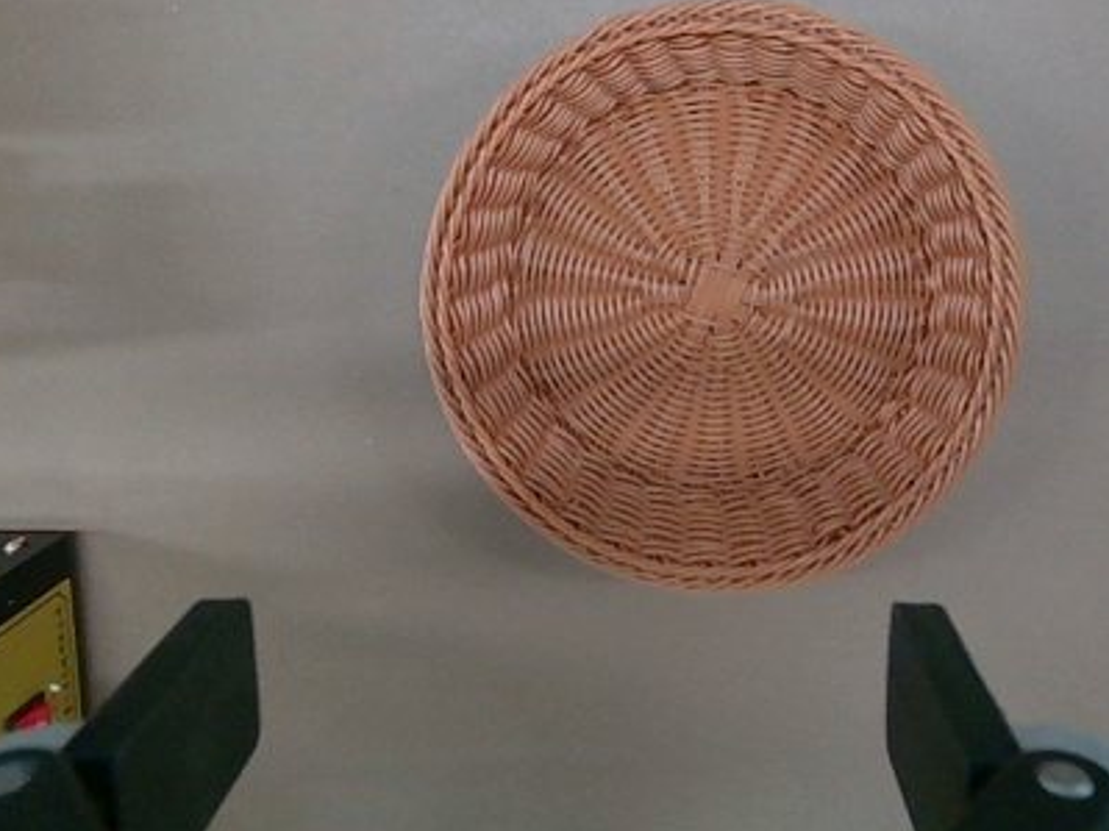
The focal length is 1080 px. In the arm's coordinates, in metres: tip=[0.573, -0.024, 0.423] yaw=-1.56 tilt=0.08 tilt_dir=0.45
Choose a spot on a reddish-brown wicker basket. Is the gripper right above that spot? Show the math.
Reddish-brown wicker basket: at (724, 284)
Going straight down, the gripper lands at: (661, 301)
Offset right in the image ≈ 0.033 m
Offset up in the image ≈ 0.009 m
Image right, in the arm's axes = (cos(yaw), sin(yaw)) = (cos(-1.56), sin(-1.56)) = (0.011, -1.000)
Image up, in the arm's axes = (-sin(yaw), cos(yaw)) = (1.000, 0.011)
Move = offset right × image right + offset up × image up = 0.033 × (0.011, -1.000) + 0.009 × (1.000, 0.011) = (0.009, -0.033) m
Target = tip + move = (0.573, -0.024) + (0.009, -0.033) = (0.582, -0.057) m
Distance to move = √(0.009² + (-0.033)²) = 0.034 m
Lined up (within 0.02 m)? 0.034 ≥ 0.02, so no
